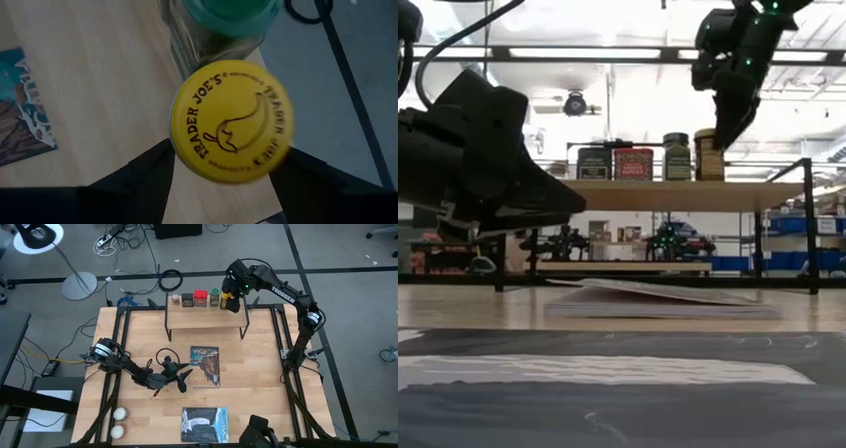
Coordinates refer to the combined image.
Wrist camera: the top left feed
Q: my fingertips and the yellow lid at (231,121): how far apart?
A: Around 1.3 in, I'd say.
